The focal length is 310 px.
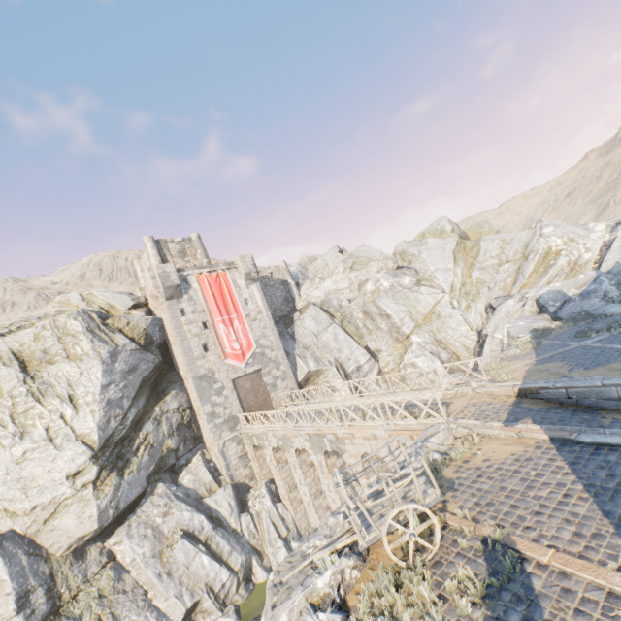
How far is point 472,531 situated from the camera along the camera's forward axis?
6.57m

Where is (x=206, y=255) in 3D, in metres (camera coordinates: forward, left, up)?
(33.38, 11.21, 5.89)

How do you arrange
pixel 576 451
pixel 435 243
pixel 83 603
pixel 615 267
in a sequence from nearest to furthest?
pixel 576 451, pixel 83 603, pixel 615 267, pixel 435 243

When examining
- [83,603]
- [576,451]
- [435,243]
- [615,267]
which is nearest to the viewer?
[576,451]

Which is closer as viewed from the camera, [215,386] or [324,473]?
[324,473]

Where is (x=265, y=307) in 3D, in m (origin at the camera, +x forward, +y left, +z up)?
(30.30, 4.40, 0.33)

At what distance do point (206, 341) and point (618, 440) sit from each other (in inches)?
959

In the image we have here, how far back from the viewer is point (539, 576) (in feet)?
17.0

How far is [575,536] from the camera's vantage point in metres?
5.63

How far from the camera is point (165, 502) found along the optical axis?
20.4 m

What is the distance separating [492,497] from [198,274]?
25.3 meters

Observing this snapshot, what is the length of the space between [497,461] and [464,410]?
167 inches

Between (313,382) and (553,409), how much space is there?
22.0m

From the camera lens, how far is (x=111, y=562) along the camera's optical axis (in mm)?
18031

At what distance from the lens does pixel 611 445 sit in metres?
7.50

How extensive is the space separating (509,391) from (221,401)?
66.1ft

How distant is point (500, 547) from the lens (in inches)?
233

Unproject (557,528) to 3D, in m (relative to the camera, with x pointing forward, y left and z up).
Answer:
(5.93, -4.71, -4.16)

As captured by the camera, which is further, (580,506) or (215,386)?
(215,386)

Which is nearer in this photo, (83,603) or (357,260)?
(83,603)

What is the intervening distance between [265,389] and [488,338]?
19.7 meters

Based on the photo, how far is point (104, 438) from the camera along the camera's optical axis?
63.7 ft

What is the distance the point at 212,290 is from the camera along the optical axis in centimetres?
2728
